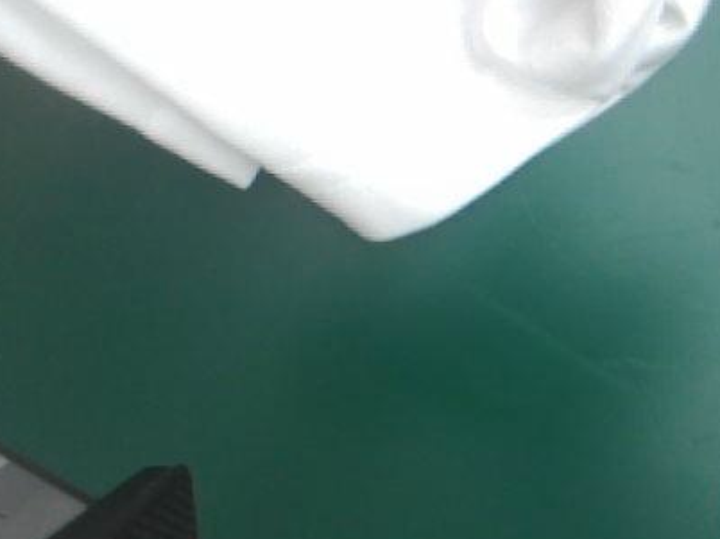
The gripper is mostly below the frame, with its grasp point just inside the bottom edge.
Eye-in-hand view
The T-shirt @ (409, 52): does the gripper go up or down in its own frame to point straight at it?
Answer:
up
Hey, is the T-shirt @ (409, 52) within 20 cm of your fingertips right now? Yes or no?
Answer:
yes
